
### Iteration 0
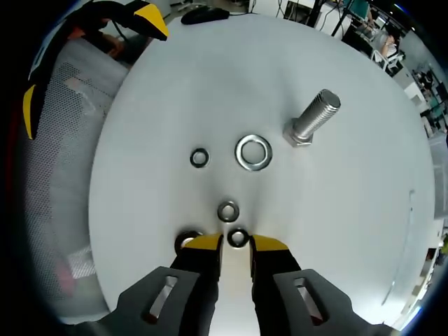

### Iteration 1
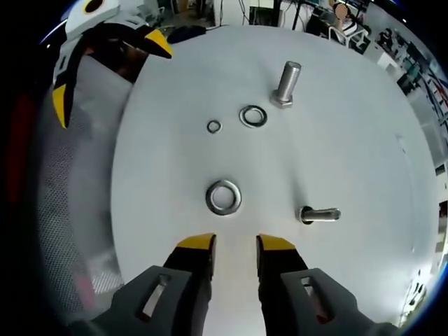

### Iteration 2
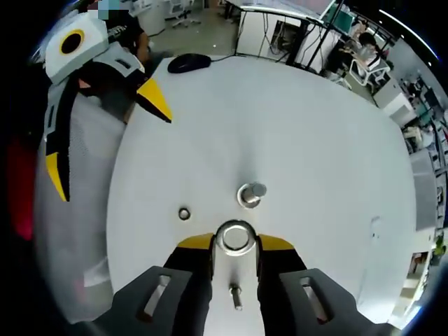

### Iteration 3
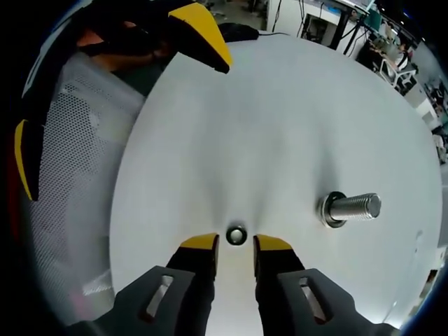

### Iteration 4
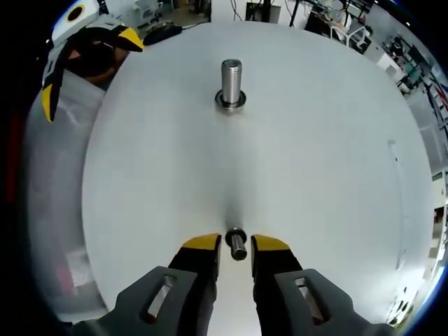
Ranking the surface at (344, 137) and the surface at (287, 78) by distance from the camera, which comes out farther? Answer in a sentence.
Ranking the surface at (344, 137) and the surface at (287, 78) by depth, the farther comes out as the surface at (287, 78).
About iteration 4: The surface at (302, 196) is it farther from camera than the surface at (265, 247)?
yes
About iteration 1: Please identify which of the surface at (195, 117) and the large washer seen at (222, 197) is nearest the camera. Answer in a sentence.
In the depth comparison of the surface at (195, 117) and the large washer seen at (222, 197), the closer one is the large washer seen at (222, 197).
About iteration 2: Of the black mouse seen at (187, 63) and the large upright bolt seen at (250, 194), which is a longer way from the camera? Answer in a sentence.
Measured from the camera, the farther of the black mouse seen at (187, 63) and the large upright bolt seen at (250, 194) is the black mouse.
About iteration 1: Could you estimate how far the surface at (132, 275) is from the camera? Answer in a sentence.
Along the camera's viewing axis, the surface at (132, 275) is 0.121 m out.
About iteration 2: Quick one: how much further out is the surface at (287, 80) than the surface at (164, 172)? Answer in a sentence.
Compared with the surface at (164, 172), the surface at (287, 80) is farther from the lens by 0.083 m.
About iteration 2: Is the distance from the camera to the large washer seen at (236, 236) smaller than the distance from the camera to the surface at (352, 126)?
yes
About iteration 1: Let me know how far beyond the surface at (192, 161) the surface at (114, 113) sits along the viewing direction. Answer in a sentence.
Along the depth axis, the surface at (114, 113) lies beyond the surface at (192, 161) by 0.034 m.
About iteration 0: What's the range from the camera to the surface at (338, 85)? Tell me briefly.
The surface at (338, 85) sits 0.159 m from the camera.
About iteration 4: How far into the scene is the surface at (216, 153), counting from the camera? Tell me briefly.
The camera depth at the surface at (216, 153) is 0.156 m.
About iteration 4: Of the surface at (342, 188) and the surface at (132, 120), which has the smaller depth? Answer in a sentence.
Between the surface at (342, 188) and the surface at (132, 120), the one more in the foreground is the surface at (342, 188).
